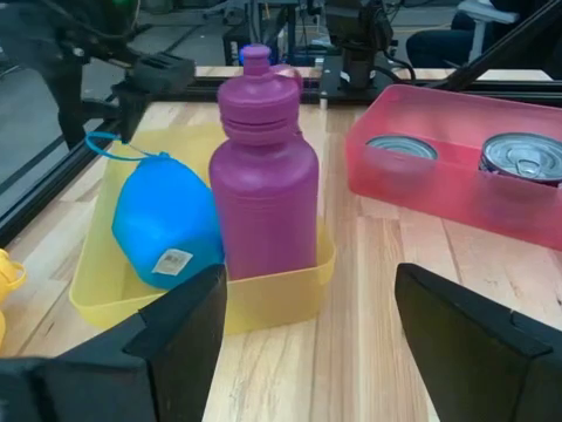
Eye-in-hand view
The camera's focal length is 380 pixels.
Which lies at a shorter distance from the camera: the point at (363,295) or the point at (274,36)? The point at (363,295)
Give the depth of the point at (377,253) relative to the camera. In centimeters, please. 36.5 cm
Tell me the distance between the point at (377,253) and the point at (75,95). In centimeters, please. 33.7 cm
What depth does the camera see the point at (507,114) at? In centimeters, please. 46.1 cm
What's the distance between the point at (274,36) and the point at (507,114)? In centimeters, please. 206.4 cm
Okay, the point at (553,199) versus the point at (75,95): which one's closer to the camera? The point at (553,199)
